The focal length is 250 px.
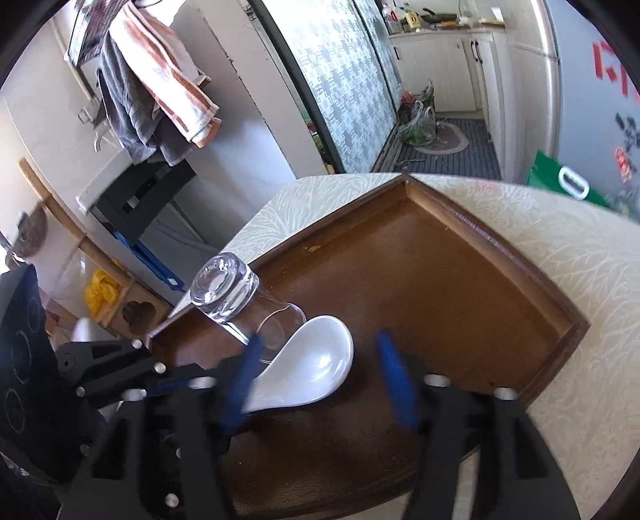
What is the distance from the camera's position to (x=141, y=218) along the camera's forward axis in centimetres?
60.5

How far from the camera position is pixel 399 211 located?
0.602 feet

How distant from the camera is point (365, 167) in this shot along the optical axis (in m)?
1.00

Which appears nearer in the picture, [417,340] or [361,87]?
[417,340]

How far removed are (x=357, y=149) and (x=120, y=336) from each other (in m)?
1.30

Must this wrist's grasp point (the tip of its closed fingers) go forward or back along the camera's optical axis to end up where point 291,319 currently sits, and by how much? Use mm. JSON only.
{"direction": "forward", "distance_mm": 19}

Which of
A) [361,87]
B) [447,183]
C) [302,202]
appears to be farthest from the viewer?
[361,87]

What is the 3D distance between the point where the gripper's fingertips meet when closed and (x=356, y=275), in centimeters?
5.3

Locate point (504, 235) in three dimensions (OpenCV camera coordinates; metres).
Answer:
(0.139, -0.026, 0.144)

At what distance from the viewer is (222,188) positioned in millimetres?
737

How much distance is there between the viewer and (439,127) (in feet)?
4.50

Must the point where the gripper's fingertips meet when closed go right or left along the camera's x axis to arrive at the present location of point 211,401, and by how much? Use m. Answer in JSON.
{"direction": "left", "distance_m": 0.039}

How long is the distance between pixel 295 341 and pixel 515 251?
5.38 inches

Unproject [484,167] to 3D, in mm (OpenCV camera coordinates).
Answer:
(859, -536, 986)

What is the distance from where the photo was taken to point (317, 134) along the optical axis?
2.327 ft

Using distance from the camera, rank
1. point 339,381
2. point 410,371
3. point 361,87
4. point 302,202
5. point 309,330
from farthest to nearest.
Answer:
point 361,87
point 302,202
point 309,330
point 339,381
point 410,371

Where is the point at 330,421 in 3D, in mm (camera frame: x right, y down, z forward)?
(6, 80, 112)

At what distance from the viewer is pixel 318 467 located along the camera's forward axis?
98 mm

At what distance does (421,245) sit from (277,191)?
0.56m

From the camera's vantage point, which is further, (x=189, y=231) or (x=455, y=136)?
(x=455, y=136)

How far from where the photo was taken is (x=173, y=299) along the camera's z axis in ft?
3.50

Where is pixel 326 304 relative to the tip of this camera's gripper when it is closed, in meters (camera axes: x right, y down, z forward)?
(0.003, -0.014, 0.031)

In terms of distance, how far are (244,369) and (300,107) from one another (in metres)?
0.74

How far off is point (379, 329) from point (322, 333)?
0.04m

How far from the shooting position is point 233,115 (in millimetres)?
458

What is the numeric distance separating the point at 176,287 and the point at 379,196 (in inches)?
34.61

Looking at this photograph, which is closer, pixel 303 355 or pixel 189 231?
pixel 303 355
